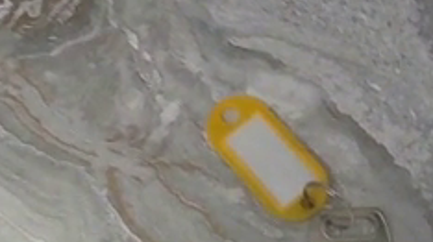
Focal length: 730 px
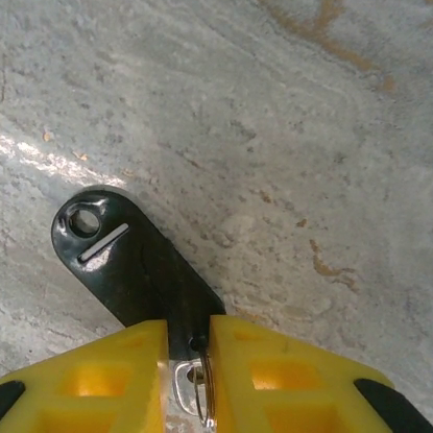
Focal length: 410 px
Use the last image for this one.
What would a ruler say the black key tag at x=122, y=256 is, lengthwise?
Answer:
close to 46 mm
